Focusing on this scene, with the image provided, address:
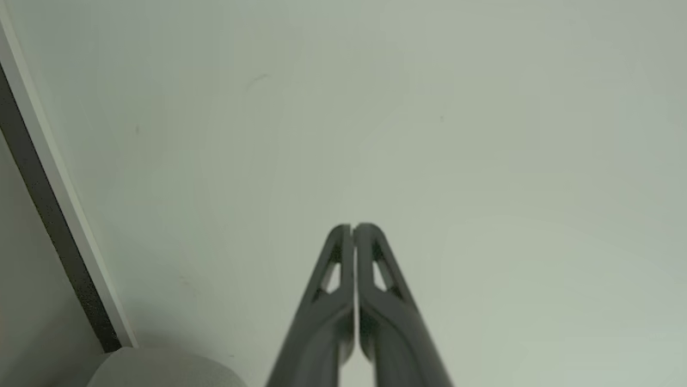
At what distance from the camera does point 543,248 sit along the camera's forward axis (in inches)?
26.49

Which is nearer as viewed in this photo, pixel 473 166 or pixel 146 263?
pixel 473 166

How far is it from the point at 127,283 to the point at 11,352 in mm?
193

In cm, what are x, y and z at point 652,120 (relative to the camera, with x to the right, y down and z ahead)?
(41.5, -9.8, 55.6)

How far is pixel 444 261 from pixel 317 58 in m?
0.383

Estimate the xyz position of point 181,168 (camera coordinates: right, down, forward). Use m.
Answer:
(-0.238, -0.037, 0.621)

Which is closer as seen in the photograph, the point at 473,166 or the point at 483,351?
the point at 473,166

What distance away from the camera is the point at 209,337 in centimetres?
81.3

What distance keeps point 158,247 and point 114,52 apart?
1.038 feet

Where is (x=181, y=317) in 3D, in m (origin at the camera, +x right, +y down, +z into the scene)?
(-0.305, 0.235, 0.788)

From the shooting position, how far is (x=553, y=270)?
27.32 inches

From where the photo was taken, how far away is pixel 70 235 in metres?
0.684

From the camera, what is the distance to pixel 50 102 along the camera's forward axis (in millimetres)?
574

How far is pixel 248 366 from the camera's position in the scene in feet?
2.807

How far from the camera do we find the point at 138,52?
0.536m

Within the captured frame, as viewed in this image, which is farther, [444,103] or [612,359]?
[612,359]

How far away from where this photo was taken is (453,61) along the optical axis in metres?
0.530

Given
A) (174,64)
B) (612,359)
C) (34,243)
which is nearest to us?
(174,64)

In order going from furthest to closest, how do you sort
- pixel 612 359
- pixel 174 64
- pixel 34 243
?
pixel 612 359 > pixel 34 243 > pixel 174 64

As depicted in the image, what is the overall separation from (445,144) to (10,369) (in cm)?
72.4

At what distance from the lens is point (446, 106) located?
0.560 metres

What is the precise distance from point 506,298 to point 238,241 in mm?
472

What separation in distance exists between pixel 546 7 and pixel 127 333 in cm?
88.3
